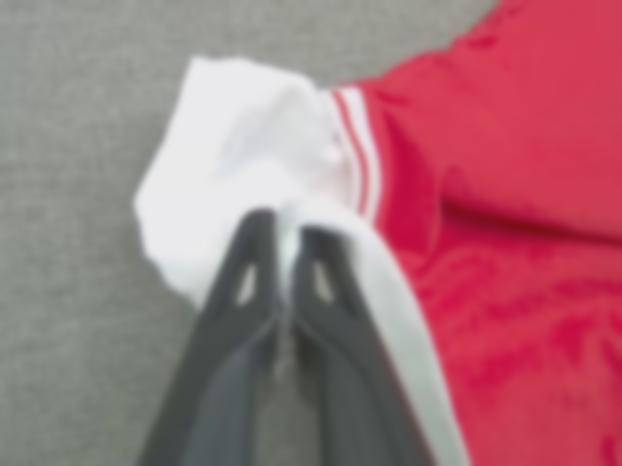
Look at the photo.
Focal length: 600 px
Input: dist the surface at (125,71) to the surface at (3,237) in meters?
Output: Roughly 0.07 meters.
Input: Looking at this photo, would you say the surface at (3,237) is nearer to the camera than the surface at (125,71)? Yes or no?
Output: Yes
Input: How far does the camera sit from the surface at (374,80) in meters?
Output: Roughly 0.21 meters from the viewpoint.
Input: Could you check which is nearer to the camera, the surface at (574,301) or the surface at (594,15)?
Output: The surface at (574,301) sits closer.
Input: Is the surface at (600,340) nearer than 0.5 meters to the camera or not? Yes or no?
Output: Yes
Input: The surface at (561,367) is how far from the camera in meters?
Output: Around 0.21 meters.
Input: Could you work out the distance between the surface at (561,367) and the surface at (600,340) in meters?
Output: Approximately 0.02 meters.
